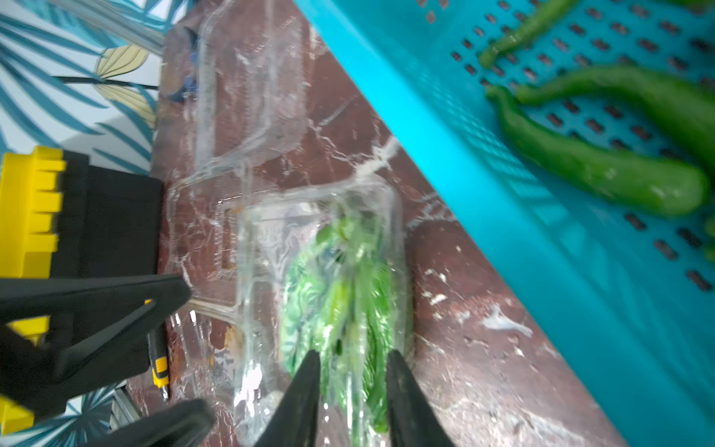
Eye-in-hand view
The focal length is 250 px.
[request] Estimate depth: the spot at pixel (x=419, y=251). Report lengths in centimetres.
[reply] 18.6
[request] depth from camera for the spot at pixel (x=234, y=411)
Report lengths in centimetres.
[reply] 29.9
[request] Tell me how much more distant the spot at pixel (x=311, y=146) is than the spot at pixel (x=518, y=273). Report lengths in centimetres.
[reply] 19.6
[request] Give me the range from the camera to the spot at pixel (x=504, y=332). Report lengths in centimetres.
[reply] 15.2
